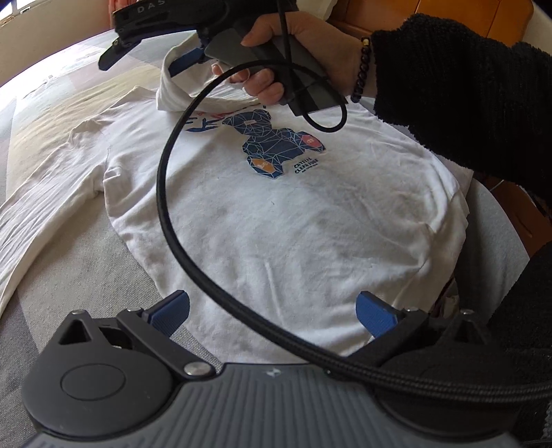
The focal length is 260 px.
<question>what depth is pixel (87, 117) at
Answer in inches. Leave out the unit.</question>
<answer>12.2</answer>
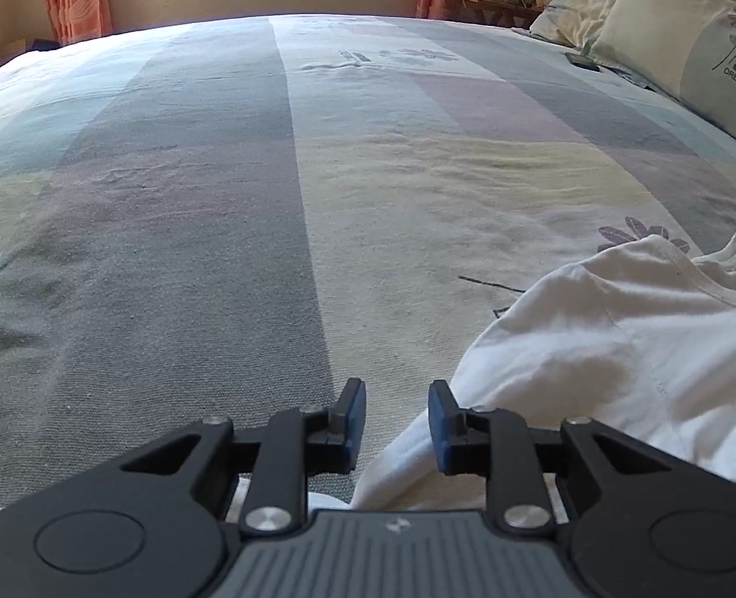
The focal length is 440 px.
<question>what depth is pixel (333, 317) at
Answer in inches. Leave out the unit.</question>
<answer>8.9</answer>
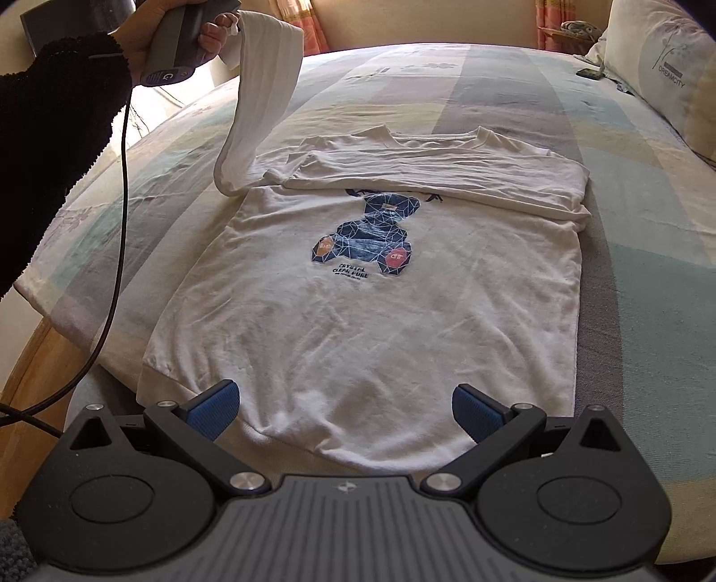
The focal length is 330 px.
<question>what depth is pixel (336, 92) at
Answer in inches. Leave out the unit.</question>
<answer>27.7</answer>
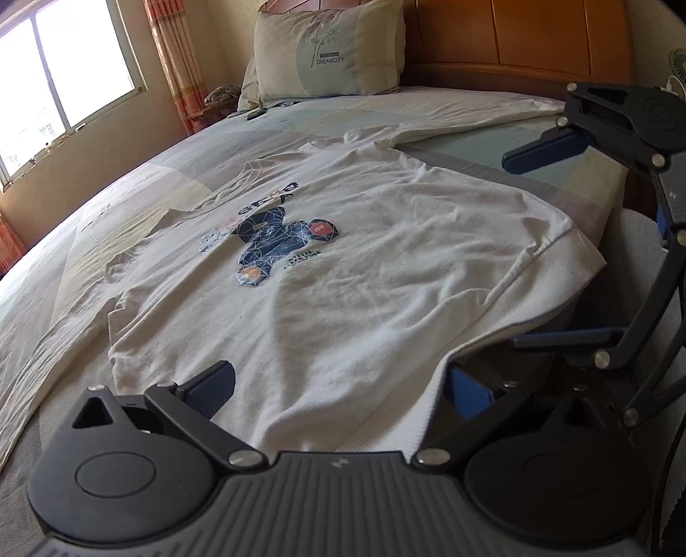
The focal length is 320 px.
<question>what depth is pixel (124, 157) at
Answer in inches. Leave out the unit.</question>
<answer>73.0</answer>
